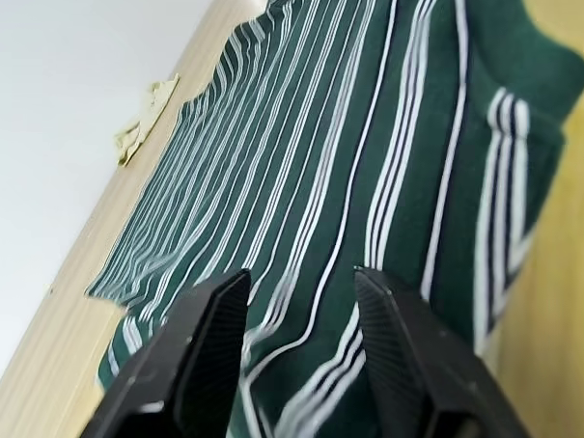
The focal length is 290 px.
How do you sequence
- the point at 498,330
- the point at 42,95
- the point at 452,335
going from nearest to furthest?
the point at 452,335 < the point at 498,330 < the point at 42,95

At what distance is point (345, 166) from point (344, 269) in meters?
0.06

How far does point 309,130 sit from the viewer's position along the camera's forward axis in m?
0.19

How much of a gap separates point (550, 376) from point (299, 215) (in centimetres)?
11.2

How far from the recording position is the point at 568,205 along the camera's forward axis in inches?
3.44

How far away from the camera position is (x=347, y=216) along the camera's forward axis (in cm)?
13.2

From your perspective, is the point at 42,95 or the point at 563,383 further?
the point at 42,95

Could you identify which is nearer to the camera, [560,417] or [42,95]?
[560,417]

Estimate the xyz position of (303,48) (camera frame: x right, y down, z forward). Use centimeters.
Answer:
(0.9, -13.7, 24.8)

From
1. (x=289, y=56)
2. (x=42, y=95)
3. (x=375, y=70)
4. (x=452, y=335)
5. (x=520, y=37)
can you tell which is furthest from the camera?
(x=42, y=95)

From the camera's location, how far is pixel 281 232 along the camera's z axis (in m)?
0.16

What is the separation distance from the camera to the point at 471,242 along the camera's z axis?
0.10m

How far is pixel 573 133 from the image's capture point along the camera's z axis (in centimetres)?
9.5

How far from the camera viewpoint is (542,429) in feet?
0.23

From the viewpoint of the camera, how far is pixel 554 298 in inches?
3.13

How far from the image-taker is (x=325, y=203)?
14.5cm

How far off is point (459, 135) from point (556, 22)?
5.6 centimetres

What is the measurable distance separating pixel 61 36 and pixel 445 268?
0.81 metres

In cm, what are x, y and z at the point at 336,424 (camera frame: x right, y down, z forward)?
(1.5, 7.1, 9.5)

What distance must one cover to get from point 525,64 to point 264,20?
12.21 inches

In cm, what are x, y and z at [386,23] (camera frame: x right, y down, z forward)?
(5.4, -11.2, 17.7)

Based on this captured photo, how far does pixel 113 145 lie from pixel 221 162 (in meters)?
0.53
